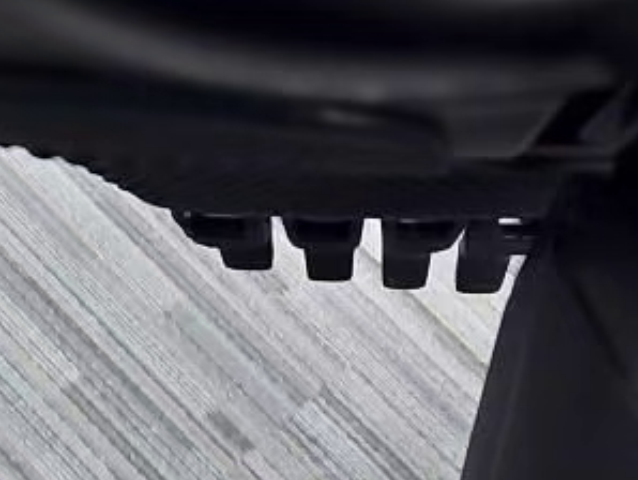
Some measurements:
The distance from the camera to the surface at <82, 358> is 54.2 centimetres.
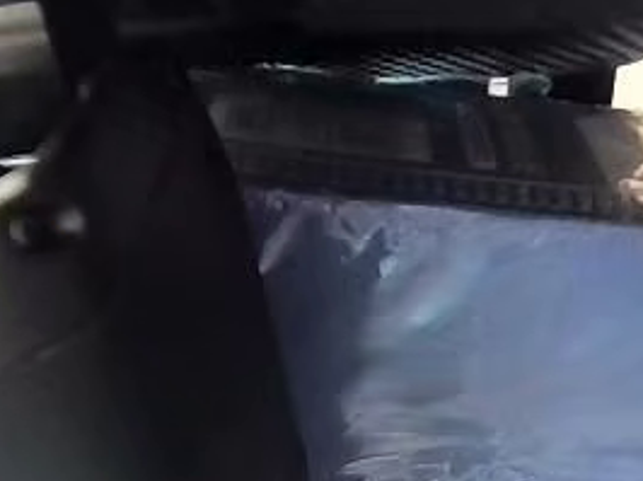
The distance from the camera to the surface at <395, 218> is 6.8 centimetres.
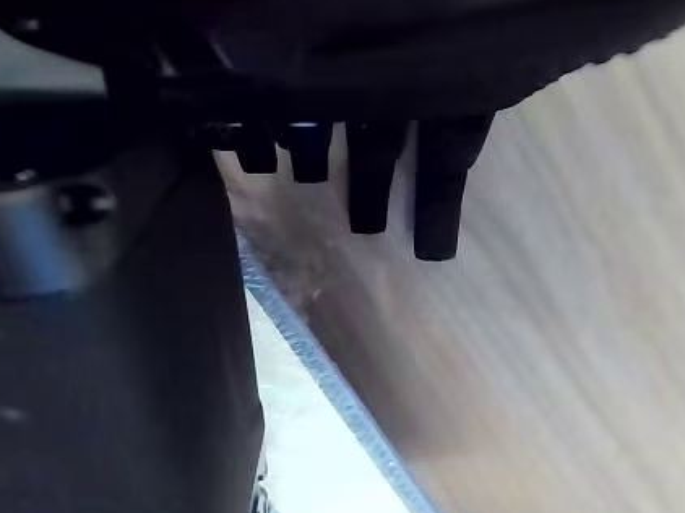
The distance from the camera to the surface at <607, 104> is 13.0 centimetres.
